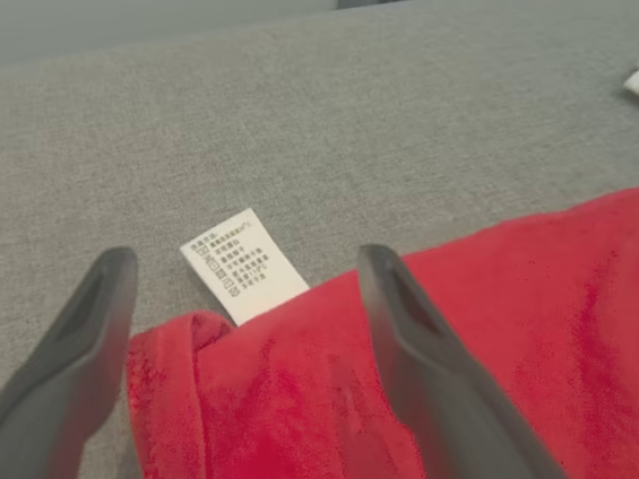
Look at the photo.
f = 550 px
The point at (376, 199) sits 19.9 centimetres from the camera.
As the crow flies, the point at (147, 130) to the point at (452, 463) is 17.7 centimetres.
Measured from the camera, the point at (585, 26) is 31.0 centimetres away.
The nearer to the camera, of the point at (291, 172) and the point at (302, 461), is the point at (302, 461).
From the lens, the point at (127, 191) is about 18.7 centimetres away.
